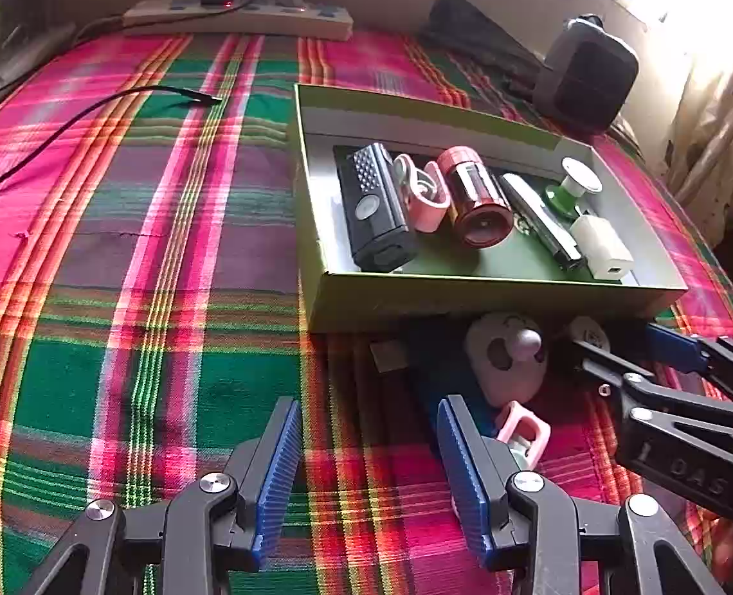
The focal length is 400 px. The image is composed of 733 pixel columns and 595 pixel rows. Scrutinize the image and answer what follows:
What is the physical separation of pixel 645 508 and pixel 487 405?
0.280ft

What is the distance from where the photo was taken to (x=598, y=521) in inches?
2.53

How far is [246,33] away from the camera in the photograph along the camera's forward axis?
342mm

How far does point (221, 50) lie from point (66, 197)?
22.8 centimetres

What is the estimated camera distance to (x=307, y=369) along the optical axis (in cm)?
14.4

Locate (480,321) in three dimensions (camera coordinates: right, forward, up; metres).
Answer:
(0.046, 0.155, -0.010)

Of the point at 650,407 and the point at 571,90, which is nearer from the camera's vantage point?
the point at 650,407

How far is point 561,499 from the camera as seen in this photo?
0.224 ft

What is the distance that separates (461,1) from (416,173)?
1.330ft

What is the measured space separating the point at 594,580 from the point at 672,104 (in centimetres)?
87.1

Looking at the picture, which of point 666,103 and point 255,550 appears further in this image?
point 666,103

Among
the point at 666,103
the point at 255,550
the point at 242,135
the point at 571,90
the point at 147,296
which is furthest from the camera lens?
the point at 666,103

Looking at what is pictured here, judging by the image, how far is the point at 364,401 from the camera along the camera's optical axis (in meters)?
0.142

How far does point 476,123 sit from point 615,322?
15.9 centimetres

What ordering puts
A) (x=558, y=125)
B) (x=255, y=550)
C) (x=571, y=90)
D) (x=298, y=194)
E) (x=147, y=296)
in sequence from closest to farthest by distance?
(x=255, y=550)
(x=147, y=296)
(x=298, y=194)
(x=571, y=90)
(x=558, y=125)

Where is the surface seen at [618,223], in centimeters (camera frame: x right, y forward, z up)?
(19.4, 25.7, 5.7)

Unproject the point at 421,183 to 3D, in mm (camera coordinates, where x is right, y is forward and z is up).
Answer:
(29, 205, 61)

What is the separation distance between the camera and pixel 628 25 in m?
0.442

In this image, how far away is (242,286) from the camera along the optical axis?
0.157 m

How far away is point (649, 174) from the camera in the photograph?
0.427 metres

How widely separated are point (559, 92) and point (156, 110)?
39.9 centimetres

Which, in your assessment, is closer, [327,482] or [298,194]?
[327,482]

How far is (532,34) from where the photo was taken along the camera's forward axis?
1.533ft
